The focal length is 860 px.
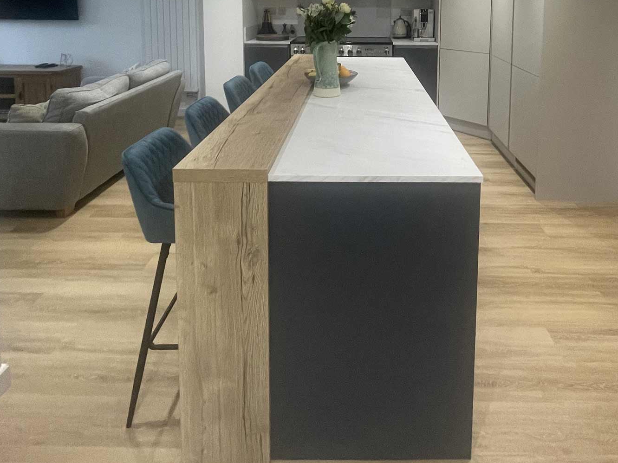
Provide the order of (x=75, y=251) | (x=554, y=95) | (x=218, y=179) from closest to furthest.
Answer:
(x=218, y=179), (x=75, y=251), (x=554, y=95)

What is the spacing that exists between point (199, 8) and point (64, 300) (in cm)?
589

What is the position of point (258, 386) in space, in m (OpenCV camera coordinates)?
(-0.14, 0.44, 2.41)

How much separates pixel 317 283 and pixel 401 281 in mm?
234

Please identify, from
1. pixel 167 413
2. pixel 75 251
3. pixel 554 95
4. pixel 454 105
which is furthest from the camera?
pixel 454 105

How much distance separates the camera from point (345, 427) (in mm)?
2475

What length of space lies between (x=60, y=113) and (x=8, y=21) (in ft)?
15.7

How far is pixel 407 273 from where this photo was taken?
236 centimetres

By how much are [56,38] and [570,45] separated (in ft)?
19.8

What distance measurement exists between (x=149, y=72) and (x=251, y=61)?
1848 millimetres

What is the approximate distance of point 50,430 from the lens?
270cm

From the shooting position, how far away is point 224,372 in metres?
2.39

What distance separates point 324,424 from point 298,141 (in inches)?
36.6

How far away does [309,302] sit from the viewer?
2384 millimetres

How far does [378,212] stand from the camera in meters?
2.33

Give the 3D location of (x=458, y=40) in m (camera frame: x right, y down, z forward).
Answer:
(1.39, -1.77, 7.94)

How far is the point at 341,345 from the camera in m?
2.42

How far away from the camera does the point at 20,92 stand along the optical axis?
8877 millimetres

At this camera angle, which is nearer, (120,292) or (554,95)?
(120,292)

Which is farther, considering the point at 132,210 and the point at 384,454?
the point at 132,210

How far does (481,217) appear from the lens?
526cm

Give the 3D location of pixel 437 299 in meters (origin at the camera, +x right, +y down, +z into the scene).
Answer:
(0.36, 0.19, 2.38)

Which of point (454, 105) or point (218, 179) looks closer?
point (218, 179)
